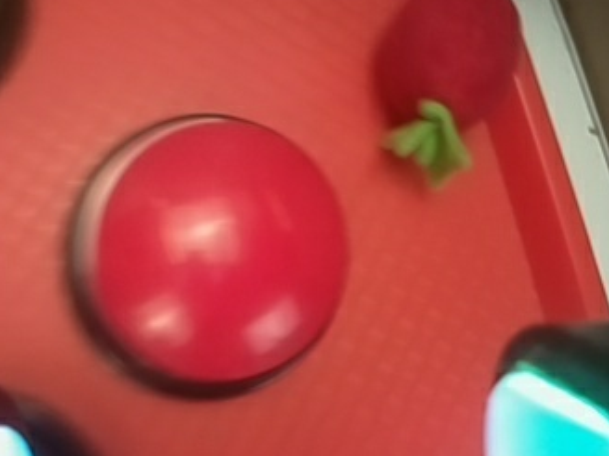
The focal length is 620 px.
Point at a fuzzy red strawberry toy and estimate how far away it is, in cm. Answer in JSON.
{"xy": [448, 50], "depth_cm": 19.1}
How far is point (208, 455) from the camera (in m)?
0.191
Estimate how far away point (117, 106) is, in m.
0.201
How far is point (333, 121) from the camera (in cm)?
22.0
